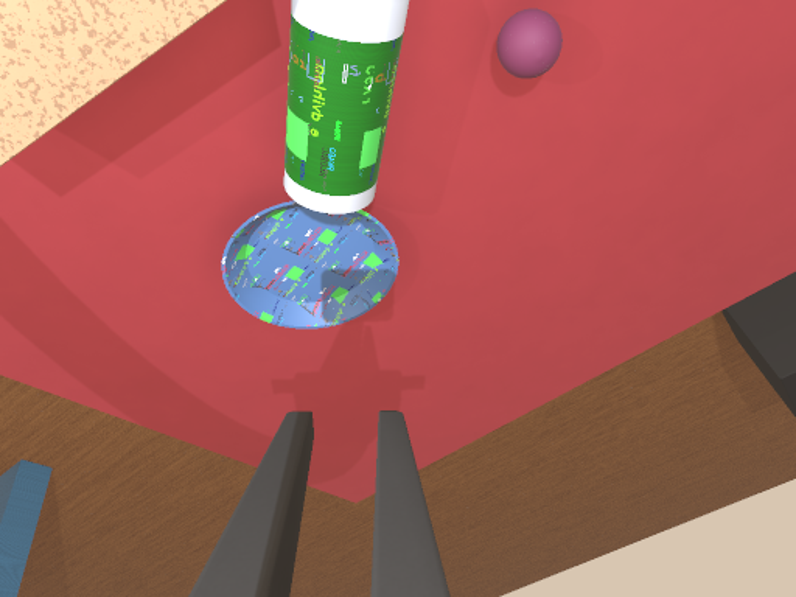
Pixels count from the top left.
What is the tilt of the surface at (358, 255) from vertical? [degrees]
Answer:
90
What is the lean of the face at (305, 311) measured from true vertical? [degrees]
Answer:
45
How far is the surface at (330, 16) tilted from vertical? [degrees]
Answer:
64
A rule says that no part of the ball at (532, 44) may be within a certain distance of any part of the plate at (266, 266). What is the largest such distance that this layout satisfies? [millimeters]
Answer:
149
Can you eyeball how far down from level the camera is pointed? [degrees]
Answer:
43
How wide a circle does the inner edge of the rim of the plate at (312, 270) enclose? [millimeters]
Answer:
146
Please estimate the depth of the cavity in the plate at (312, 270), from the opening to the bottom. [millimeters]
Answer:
17
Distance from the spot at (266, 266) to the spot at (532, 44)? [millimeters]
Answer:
282
